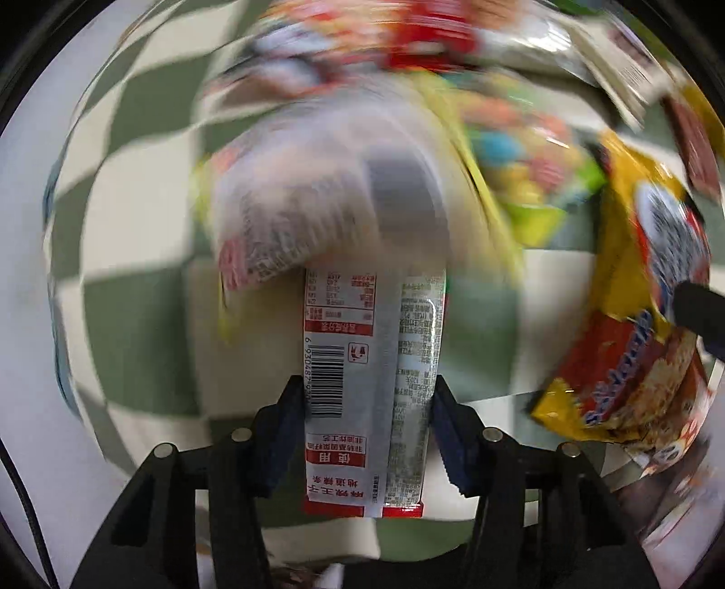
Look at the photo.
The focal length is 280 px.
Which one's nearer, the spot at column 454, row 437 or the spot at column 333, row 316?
The spot at column 454, row 437.
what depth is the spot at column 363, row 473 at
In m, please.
0.099 m.
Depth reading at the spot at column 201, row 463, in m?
0.061 m.
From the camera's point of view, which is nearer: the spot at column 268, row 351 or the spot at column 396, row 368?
The spot at column 396, row 368.
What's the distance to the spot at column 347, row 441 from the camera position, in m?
0.099 m.
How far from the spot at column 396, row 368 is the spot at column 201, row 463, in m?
0.074 m.
